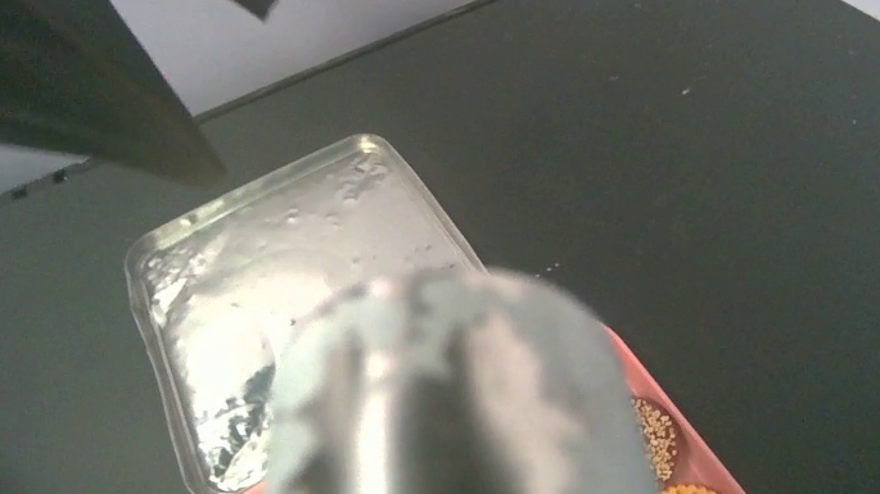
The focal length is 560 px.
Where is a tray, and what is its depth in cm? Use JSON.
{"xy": [337, 222], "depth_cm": 36.5}
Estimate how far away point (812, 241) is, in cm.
33.9
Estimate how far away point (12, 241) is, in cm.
37.7
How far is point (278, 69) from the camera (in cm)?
51.7
